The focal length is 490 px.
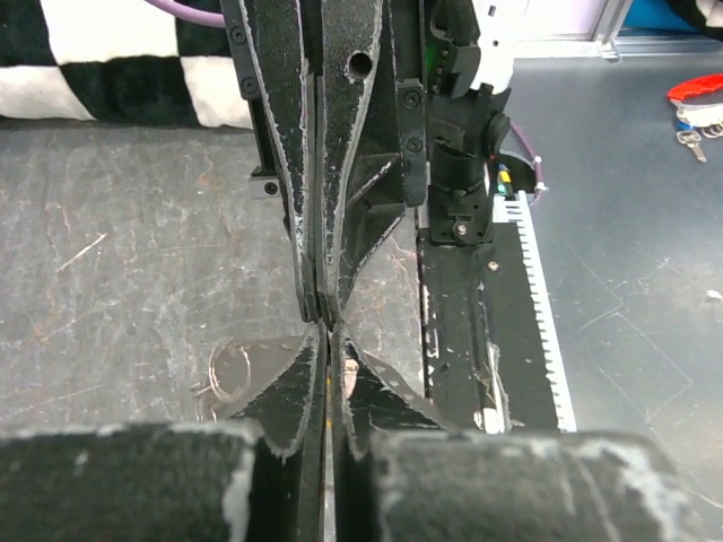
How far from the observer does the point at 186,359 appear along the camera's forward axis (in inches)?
18.81

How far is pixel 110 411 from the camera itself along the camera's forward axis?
1.471 ft

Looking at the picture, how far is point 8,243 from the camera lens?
0.558 metres

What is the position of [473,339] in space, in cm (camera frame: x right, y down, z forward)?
(11.0, 6.8, 48.9)

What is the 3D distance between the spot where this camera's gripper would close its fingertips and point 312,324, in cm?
0.8

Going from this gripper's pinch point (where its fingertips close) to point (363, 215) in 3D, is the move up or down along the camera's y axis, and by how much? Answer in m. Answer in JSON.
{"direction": "up", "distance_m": 0.041}

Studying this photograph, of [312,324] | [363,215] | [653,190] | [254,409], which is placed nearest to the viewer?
[254,409]

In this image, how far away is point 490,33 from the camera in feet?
1.395

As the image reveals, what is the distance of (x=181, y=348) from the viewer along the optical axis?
0.484 m

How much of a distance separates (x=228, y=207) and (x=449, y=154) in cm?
26.6

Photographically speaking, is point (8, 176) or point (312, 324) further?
point (8, 176)

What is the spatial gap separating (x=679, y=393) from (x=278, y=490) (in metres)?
0.516

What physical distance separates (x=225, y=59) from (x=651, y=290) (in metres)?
0.531

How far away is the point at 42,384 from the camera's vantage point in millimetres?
462

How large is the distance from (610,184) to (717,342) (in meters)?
0.212

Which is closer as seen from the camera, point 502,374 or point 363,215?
point 363,215

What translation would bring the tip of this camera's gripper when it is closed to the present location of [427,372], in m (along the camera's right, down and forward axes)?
(0.073, 0.078, 0.324)

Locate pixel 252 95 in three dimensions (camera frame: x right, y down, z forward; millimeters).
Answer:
(-43, -69, 189)

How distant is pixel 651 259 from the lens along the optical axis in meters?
0.539

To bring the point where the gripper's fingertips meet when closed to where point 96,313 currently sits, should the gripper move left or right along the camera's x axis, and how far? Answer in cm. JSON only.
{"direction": "left", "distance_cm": 27.4}

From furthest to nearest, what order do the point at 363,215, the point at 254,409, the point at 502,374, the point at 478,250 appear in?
the point at 478,250, the point at 502,374, the point at 363,215, the point at 254,409

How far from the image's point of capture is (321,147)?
151mm

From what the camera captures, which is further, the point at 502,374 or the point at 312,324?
the point at 502,374

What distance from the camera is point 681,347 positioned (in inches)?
19.02

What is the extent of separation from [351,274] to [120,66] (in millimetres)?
549

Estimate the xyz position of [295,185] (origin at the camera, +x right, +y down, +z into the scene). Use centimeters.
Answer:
(-2.0, -2.6, 14.9)

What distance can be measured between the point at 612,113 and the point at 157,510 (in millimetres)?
765
